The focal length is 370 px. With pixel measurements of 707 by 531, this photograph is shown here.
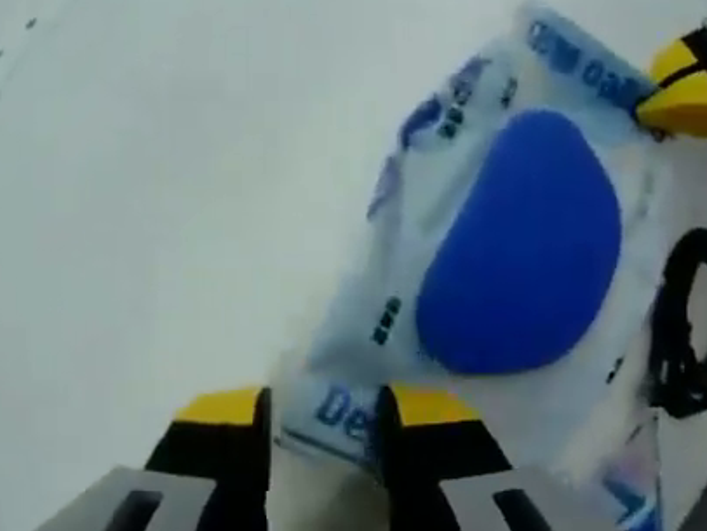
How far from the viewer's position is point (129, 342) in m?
0.127

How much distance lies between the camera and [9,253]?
0.126 meters

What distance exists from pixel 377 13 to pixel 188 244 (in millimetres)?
137

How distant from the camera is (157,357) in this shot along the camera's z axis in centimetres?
12.8

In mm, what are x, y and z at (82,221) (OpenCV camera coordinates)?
(-119, -17, 130)

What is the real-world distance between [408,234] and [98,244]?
12.7 centimetres

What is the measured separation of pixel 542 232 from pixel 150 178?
0.158 metres

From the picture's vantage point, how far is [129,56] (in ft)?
0.455

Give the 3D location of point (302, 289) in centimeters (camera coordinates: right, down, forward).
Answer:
(-1.8, 0.9, 13.2)

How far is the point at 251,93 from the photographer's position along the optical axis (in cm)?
14.0

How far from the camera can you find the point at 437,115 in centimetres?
13.6

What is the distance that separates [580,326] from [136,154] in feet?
0.647

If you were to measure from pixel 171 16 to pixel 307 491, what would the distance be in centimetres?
23.1

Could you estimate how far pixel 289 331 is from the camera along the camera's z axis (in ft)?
0.428

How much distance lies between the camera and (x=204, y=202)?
134 millimetres

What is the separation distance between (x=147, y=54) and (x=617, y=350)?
256 millimetres

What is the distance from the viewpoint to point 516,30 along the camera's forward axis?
137 mm

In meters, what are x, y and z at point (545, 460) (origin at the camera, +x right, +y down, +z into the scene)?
(0.087, 0.088, 0.132)
